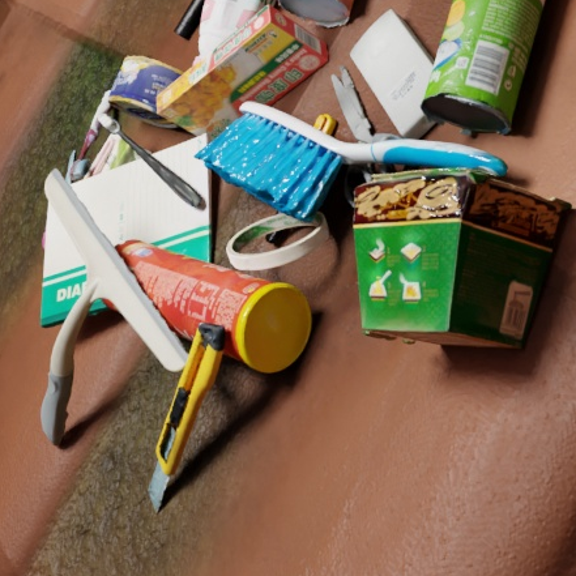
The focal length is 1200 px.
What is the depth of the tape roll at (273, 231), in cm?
98.6
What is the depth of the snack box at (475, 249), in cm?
80.6
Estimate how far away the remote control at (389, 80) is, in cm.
99.8
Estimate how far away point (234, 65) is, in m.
1.11
